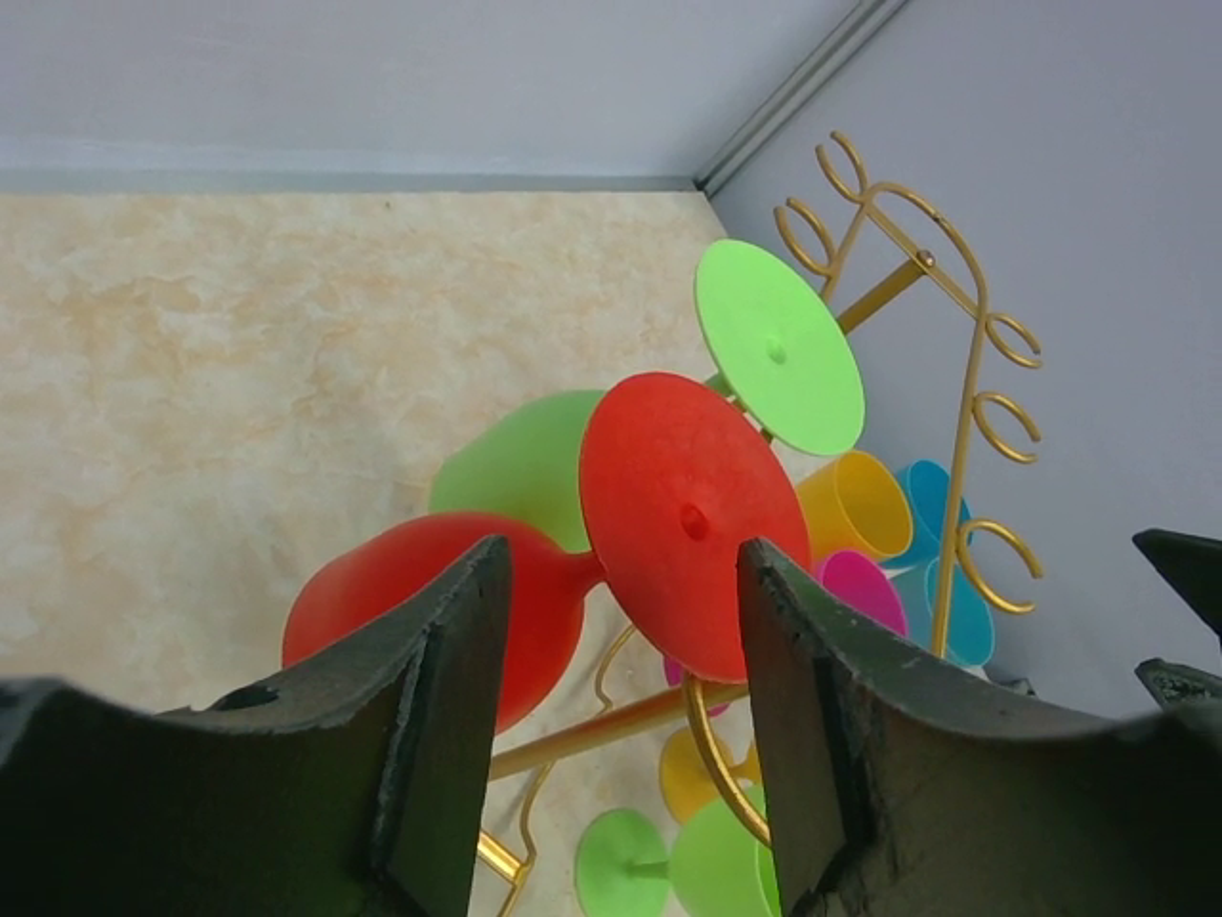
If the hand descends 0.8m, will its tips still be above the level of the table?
No
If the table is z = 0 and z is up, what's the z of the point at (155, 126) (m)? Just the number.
0.016
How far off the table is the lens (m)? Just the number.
0.453
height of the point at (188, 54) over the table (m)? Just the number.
0.077
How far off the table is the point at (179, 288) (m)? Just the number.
0.000
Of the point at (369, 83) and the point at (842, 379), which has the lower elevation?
point at (369, 83)
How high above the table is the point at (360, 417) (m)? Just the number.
0.000
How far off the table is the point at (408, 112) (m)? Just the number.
0.046
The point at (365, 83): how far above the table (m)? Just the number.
0.070
